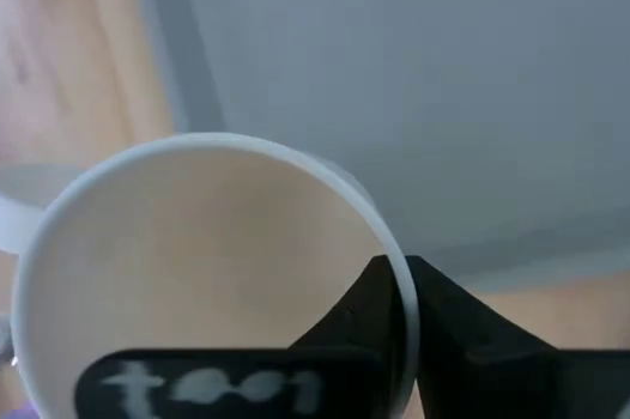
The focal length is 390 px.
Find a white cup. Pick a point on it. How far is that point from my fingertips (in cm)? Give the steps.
Where the fingertips would meet: at (402, 274), depth ≈ 11.0 cm
White cup: at (133, 285), depth ≈ 11.5 cm
Ahead = object depth - fingertip depth = 11.5 - 11.0 = 0.5 cm
Right of the fingertips ≈ -8.0 cm
Down from the fingertips ≈ 0.4 cm
Total distance = sqrt(ahead^2 + right^2 + down^2) = sqrt(0.5^2 + (-8.0)^2 + 0.4^2) = 8.0 cm
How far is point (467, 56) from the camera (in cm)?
18.4
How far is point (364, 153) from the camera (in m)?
0.203
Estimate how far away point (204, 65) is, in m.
0.226
